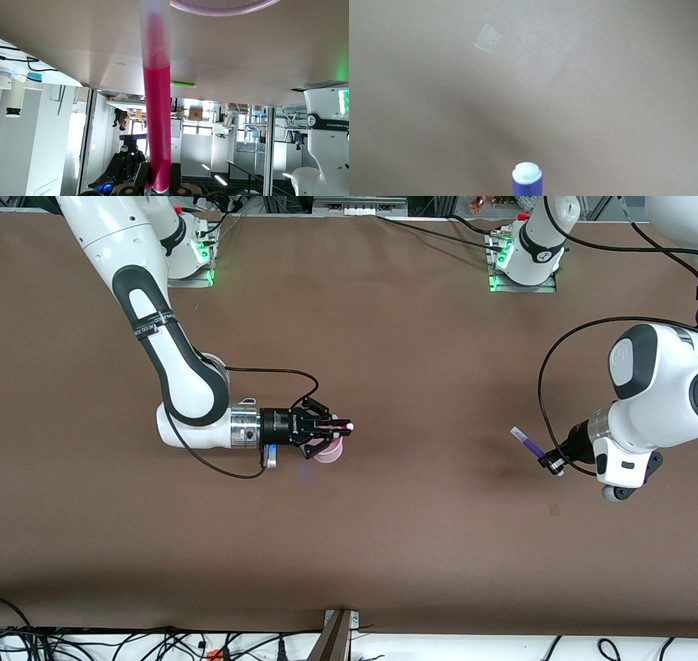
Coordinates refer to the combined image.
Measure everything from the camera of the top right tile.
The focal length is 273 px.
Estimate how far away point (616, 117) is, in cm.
37.7
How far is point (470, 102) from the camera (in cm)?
35.3
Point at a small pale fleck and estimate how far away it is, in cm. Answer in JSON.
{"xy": [487, 37], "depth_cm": 33.5}
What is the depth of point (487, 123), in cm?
36.2
